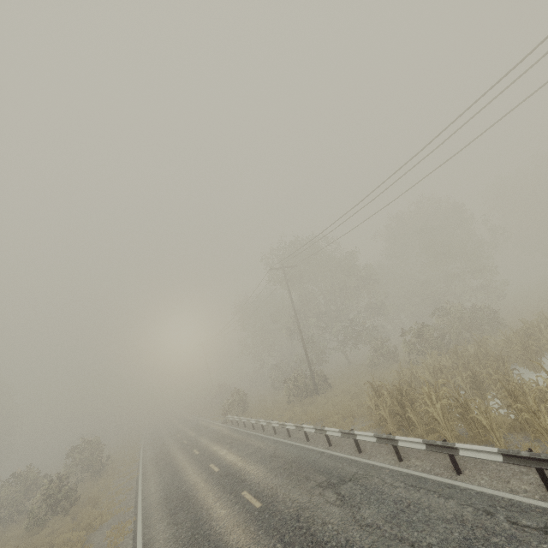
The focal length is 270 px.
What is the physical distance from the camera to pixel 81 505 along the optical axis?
16906 mm

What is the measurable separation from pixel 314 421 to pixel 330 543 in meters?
10.5

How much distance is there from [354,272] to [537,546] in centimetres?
2911

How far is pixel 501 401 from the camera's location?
34.4ft

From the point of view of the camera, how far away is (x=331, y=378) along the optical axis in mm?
28766

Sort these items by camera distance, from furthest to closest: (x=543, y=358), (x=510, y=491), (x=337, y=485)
1. (x=543, y=358)
2. (x=337, y=485)
3. (x=510, y=491)

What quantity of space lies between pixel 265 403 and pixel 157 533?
2011 cm

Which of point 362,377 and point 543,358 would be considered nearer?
point 543,358

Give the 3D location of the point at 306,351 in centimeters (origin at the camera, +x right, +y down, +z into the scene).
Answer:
(280, 675, 2388)

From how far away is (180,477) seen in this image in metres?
15.1

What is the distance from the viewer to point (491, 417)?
7699mm

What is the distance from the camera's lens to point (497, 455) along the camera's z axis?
6.28 meters

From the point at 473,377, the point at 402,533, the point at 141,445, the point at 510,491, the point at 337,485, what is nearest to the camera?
the point at 402,533

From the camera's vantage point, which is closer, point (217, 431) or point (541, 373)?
point (541, 373)

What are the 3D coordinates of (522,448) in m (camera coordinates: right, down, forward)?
(6.81, 4.77, 7.50)

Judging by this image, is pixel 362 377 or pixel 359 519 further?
pixel 362 377

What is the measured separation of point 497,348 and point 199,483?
1756cm

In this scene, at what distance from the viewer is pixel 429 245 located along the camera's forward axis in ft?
103

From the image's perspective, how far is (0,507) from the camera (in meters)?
19.3

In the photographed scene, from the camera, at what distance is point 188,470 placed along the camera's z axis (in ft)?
51.5
